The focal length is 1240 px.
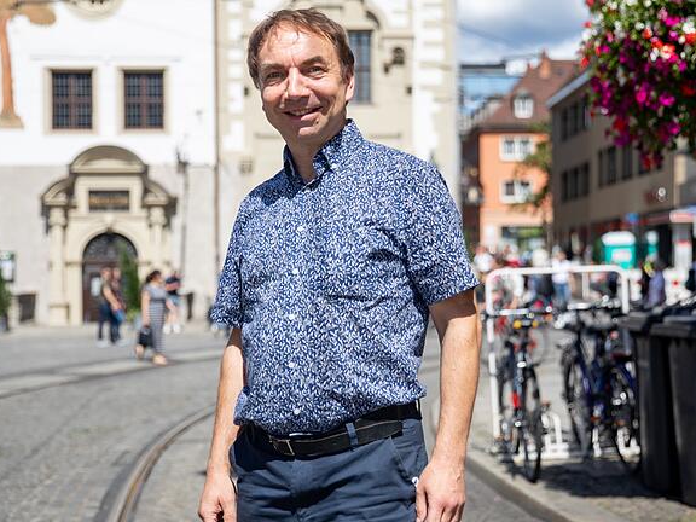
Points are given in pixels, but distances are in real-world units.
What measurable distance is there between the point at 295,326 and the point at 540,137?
78.1 m

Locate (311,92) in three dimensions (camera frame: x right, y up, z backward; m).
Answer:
(-0.08, 0.37, -2.76)

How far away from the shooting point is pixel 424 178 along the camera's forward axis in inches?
107

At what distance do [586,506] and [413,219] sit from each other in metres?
4.44

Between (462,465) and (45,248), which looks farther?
(45,248)

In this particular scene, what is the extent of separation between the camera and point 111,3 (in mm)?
34237

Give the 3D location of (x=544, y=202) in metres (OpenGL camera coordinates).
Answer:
(11.21, 3.35, -71.21)

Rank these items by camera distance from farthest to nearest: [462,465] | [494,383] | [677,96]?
[494,383] → [677,96] → [462,465]

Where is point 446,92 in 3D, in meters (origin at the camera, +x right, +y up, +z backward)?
(2.84, 4.87, -35.98)

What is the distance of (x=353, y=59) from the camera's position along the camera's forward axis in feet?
9.59

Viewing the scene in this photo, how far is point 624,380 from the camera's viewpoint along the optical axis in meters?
7.58

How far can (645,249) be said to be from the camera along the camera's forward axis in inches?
1715

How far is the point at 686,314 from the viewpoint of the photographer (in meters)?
6.55

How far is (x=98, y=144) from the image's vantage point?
3382 cm

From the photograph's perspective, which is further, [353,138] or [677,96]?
[677,96]

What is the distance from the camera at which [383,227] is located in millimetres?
2682

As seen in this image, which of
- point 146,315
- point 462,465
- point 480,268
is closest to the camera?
point 462,465

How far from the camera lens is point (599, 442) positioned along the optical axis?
8.02 meters

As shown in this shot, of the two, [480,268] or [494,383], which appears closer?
[494,383]

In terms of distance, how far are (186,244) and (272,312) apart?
31.8 meters

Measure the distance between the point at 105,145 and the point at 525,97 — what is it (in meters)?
50.7

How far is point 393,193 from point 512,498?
5.02 metres

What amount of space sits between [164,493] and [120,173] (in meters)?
26.6
